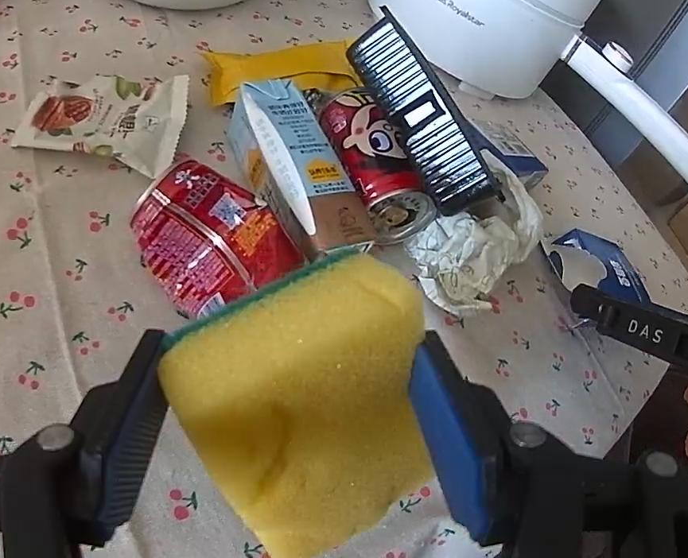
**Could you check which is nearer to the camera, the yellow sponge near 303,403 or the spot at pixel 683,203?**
the yellow sponge near 303,403

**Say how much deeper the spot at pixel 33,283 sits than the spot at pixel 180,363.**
about 10.1 cm

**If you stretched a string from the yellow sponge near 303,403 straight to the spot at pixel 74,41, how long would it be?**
about 33.6 cm

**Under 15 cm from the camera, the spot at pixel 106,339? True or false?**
false

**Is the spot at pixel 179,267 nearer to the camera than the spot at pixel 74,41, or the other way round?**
the spot at pixel 179,267

